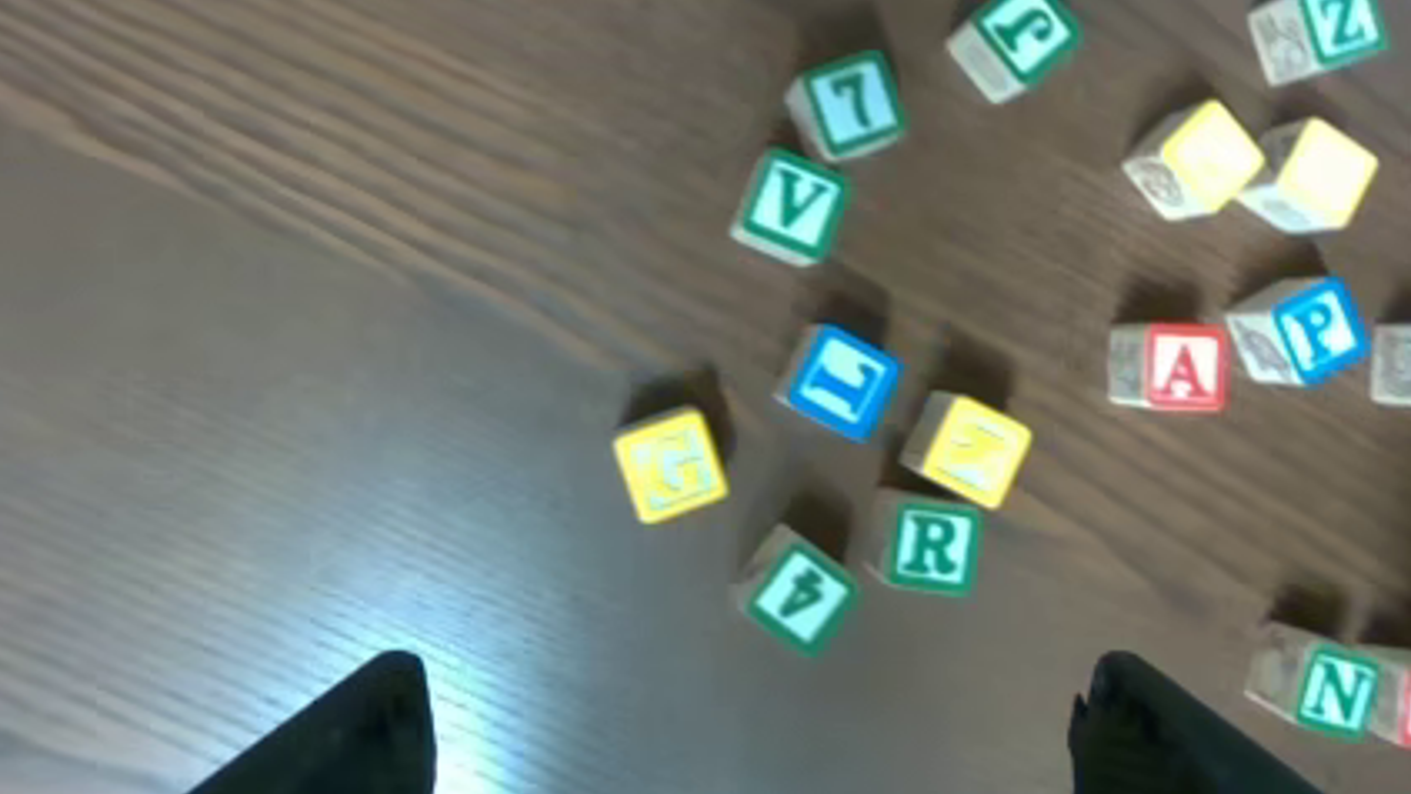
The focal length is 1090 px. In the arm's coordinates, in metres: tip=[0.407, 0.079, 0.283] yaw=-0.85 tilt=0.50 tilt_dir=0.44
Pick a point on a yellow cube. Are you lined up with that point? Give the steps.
Yellow cube: pixel (665, 445)
Going straight down, the gripper lands at: (616, 453)
Gap right in the picture ≈ 0.015 m
Gap up in the picture ≈ 0.002 m
Picture right, in the arm's axes = (cos(yaw), sin(yaw)) = (cos(-0.85), sin(-0.85)) = (0.660, -0.751)
Picture up, in the arm's axes = (-sin(yaw), cos(yaw)) = (0.751, 0.660)
Move = gap right × picture right + gap up × picture up = 0.015 × (0.660, -0.751) + 0.002 × (0.751, 0.660) = (0.011, -0.010) m
Goal = tip + move = (0.407, 0.079) + (0.011, -0.010) = (0.418, 0.069) m
Length of the move = √(0.011² + (-0.010)²) = 0.015 m
Lined up (within 0.02 m)? 0.015 < 0.02, so yes
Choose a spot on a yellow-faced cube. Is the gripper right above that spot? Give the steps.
Yellow-faced cube: pixel (1305, 195)
Going straight down, the gripper lands at: (616, 453)
Gap right in the picture ≈ 0.243 m
Gap up in the picture ≈ 0.092 m
Picture right, in the arm's axes = (cos(yaw), sin(yaw)) = (cos(-0.85), sin(-0.85)) = (0.660, -0.751)
Picture up, in the arm's axes = (-sin(yaw), cos(yaw)) = (0.751, 0.660)
Move = gap right × picture right + gap up × picture up = 0.243 × (0.660, -0.751) + 0.092 × (0.751, 0.660) = (0.229, -0.122) m
Goal = tip + move = (0.407, 0.079) + (0.229, -0.122) = (0.636, -0.043) m
Length of the move = √(0.229² + (-0.122)²) = 0.259 m
Lined up (within 0.02 m)? 0.259 ≥ 0.02, so no
